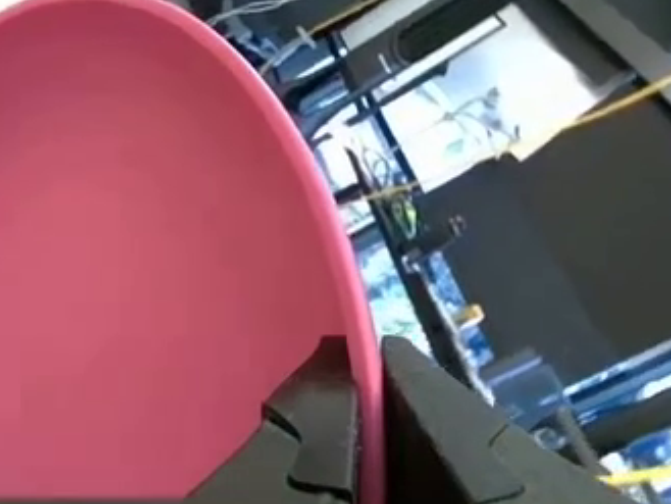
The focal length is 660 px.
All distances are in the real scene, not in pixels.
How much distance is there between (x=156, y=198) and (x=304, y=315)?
5.1cm

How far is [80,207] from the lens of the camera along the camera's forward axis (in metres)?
0.161

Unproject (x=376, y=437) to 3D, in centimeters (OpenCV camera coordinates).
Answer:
(0.5, 2.4, 8.6)

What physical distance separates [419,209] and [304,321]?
7.812 ft

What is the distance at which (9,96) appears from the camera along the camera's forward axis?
15.7 cm

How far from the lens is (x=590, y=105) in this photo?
11.317 feet

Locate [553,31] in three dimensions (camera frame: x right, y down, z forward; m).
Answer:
(1.174, -1.196, 3.660)

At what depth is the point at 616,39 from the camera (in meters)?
3.502

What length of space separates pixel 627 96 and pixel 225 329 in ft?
12.053

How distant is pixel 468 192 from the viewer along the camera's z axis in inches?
134.66

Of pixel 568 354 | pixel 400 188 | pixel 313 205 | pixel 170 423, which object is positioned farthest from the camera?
pixel 568 354

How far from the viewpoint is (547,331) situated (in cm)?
302.9

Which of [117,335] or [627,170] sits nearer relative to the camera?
[117,335]

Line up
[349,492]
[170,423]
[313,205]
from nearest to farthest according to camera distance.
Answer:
[349,492], [313,205], [170,423]

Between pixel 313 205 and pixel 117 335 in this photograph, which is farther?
pixel 117 335

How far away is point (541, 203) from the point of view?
10.774ft

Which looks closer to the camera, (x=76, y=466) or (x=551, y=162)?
(x=76, y=466)

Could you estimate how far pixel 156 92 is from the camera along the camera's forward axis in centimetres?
14.0

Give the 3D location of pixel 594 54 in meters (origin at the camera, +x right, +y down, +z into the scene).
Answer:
(1.345, -1.035, 3.541)

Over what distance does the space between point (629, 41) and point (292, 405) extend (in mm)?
3871

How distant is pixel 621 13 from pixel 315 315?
3.968 metres

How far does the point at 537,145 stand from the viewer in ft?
11.293

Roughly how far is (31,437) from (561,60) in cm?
380.2
